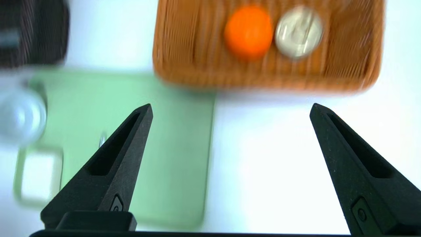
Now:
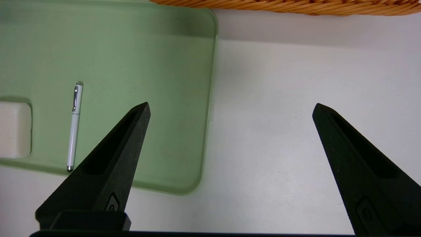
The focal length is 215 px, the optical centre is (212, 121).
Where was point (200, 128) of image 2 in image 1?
[202, 170]
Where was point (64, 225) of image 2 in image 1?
on the gripper
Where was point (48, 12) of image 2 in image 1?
[80, 78]
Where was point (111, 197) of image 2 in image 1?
on the gripper
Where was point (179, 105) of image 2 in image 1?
[184, 151]
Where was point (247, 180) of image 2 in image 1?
[243, 216]
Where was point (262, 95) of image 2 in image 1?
[253, 142]
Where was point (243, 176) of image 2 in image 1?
[239, 212]
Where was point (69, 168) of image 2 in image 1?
hidden
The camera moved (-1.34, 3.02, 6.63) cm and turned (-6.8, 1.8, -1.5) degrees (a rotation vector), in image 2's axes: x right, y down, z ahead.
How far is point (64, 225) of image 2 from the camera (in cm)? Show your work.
Match in image 1: it moves with the camera, so can't triangulate
Depth by eye ≈ 5.9 cm
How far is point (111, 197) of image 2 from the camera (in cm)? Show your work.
Match in image 1: it moves with the camera, so can't triangulate
Depth by eye ≈ 8.0 cm
